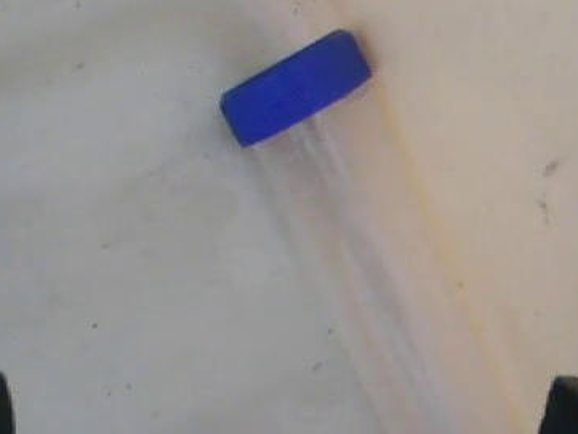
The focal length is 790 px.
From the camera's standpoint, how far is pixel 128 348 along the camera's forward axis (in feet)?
0.632

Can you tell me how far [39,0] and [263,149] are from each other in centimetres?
6.3

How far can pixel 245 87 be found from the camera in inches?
6.66

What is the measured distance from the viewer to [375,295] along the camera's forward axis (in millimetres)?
196

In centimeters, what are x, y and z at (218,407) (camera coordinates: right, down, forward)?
(-1.7, 4.7, 19.5)

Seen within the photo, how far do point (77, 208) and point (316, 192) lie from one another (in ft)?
0.190

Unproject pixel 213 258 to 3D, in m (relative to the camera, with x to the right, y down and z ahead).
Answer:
(-0.019, 0.010, 0.194)

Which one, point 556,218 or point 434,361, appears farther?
point 434,361

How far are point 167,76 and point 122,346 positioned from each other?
0.219 feet

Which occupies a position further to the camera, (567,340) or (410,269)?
(410,269)

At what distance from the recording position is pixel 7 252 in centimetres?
18.9

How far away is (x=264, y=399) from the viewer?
197 millimetres

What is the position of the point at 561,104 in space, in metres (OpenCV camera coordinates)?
(0.039, -0.016, 0.115)

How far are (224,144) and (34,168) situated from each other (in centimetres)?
4.6

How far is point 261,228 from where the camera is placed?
0.637ft

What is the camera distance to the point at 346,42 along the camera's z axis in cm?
16.9

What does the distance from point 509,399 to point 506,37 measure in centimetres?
10.4

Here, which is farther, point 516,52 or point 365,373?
point 365,373

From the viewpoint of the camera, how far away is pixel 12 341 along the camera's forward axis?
19.0cm

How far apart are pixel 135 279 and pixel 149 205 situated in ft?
0.060

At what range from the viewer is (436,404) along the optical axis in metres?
0.199
